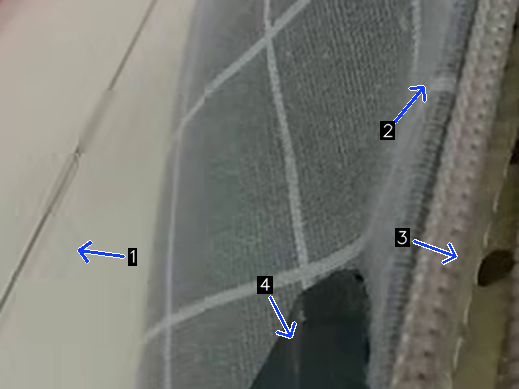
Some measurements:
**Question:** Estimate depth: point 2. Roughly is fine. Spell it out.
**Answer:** Eighty-one millimetres.

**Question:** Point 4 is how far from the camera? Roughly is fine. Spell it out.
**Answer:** Seventy-four millimetres.

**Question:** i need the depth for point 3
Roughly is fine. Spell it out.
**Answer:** Sixty-four millimetres.

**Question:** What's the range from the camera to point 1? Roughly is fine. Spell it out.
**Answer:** Two hundred forty-six millimetres.

